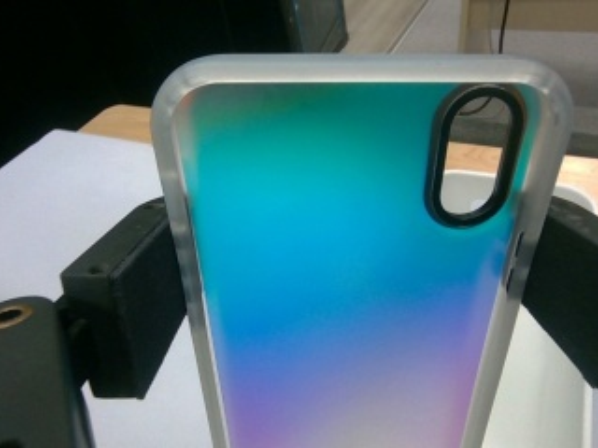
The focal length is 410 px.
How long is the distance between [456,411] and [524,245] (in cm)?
4.8

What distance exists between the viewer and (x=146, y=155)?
0.522m

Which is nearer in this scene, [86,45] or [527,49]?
[86,45]

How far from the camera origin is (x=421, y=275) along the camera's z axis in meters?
0.081

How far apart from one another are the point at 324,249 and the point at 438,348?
0.036 metres

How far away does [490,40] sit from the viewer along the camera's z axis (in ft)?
4.323

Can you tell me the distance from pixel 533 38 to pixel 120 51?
1.840 m

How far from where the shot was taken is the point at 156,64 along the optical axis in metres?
1.440

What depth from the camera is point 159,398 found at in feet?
0.986

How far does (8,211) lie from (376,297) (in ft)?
1.807

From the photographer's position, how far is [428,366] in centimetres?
9.2

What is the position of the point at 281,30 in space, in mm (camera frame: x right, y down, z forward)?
(-60, -676, 1421)

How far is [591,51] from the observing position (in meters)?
1.728

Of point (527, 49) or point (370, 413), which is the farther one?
point (527, 49)

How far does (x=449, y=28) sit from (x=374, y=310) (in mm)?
2251

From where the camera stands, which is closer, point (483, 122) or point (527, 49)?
point (483, 122)

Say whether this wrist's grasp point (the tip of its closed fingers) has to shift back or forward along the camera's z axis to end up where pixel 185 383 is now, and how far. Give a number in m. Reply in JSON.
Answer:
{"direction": "forward", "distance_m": 0.192}

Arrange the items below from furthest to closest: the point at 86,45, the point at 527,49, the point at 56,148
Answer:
1. the point at 527,49
2. the point at 86,45
3. the point at 56,148

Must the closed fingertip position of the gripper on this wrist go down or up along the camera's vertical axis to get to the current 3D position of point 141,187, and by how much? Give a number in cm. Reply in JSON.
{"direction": "up", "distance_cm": 4.8}

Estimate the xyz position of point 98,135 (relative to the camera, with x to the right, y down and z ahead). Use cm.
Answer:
(-30.4, -13.5, 63.3)

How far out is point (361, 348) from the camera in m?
0.089

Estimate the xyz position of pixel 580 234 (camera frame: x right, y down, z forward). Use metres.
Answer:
(0.051, 0.002, 0.070)

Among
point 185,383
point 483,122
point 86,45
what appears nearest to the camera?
point 185,383

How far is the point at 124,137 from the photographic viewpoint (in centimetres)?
61.0

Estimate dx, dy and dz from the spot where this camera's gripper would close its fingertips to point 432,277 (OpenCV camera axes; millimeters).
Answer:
(12, 4, -31)

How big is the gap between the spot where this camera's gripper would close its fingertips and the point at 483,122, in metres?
1.597

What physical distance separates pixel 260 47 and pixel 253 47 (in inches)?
1.04
